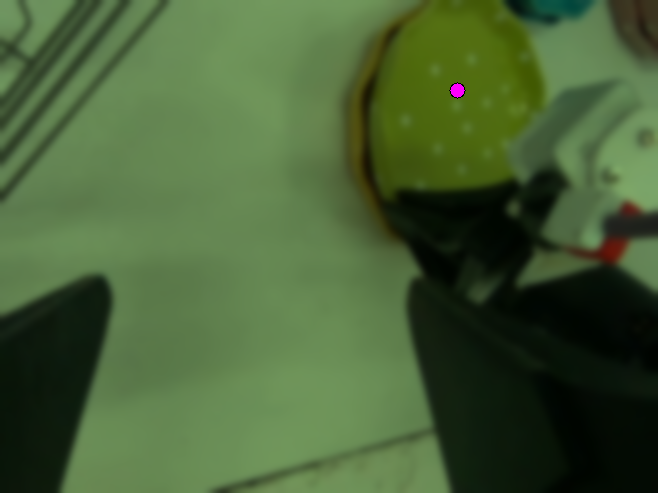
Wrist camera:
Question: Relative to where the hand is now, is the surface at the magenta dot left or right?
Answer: Right, judging by the image.

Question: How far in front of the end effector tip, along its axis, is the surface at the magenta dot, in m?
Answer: Roughly 0.23 m.

